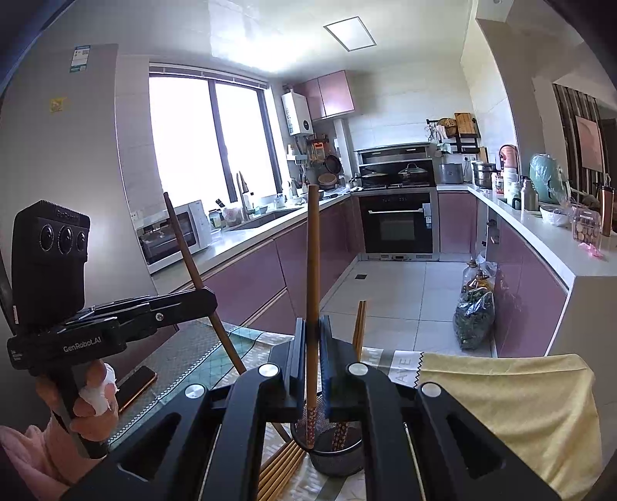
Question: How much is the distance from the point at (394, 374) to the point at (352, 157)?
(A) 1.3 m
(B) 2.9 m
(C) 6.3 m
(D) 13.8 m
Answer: (B)

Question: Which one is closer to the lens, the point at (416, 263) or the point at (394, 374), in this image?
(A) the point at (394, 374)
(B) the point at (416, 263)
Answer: (A)

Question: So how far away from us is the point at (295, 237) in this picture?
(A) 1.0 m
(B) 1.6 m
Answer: (B)

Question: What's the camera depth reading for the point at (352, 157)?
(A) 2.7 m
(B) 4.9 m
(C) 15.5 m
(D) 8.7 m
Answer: (A)

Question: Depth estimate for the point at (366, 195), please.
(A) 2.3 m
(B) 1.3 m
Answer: (A)

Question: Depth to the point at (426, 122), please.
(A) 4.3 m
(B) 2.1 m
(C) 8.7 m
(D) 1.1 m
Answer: (B)

